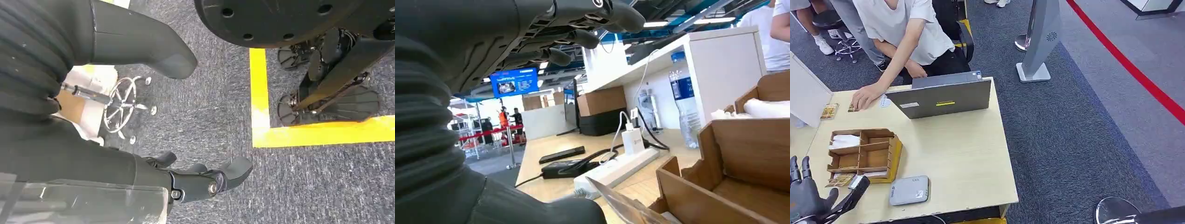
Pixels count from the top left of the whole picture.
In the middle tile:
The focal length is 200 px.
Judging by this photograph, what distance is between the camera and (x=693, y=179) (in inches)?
6.81

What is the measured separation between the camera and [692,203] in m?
0.133

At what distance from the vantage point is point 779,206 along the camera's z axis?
13.5 cm

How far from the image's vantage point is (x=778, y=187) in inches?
5.74

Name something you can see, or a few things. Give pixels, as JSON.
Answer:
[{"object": "organizer", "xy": [749, 159]}, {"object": "thin glossy card", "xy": [619, 205]}, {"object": "power strip", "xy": [614, 171]}]
